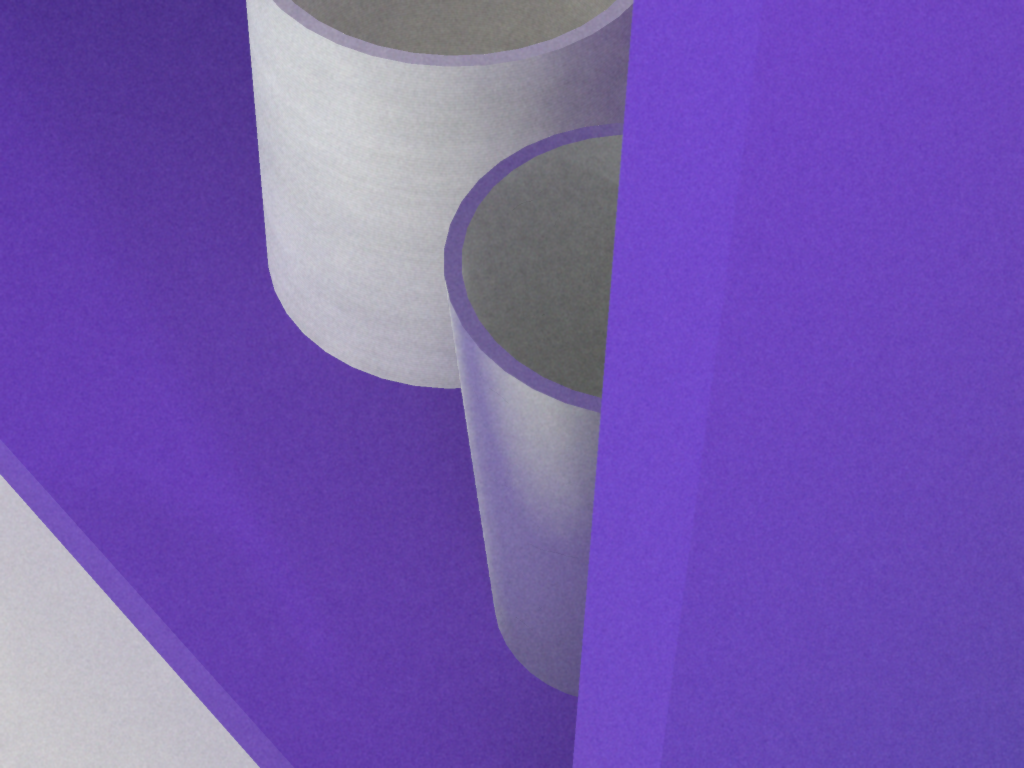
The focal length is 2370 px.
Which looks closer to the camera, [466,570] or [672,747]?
[672,747]

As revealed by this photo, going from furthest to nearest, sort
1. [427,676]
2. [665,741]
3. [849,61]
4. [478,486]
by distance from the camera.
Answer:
[427,676] > [478,486] > [665,741] > [849,61]

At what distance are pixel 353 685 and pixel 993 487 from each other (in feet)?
0.540

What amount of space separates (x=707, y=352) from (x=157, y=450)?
0.261 meters

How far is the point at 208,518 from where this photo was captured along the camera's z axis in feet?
1.576

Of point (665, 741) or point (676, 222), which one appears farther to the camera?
point (665, 741)

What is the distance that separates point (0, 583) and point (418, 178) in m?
0.123

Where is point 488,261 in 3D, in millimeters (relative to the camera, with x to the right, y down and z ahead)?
(-4, -21, 413)

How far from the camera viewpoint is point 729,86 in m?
0.221

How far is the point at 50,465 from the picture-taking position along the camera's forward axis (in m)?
0.488

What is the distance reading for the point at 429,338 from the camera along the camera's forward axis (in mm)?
492

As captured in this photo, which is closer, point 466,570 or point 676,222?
point 676,222

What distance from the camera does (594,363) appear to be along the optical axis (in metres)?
0.451

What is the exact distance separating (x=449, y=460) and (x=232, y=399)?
0.159 feet

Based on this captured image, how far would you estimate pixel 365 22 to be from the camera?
0.522 m

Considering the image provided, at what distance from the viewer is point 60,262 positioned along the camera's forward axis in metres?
0.525

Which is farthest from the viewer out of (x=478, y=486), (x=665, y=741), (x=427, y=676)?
(x=427, y=676)

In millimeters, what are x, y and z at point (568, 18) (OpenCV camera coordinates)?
(12, -80, 517)

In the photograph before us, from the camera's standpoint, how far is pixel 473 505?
0.484 metres

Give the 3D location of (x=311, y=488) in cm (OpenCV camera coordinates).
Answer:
(-4.1, 2.1, 48.6)

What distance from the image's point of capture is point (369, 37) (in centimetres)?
52.6

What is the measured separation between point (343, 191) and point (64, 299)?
0.278 feet

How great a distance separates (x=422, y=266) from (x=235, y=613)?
0.257ft
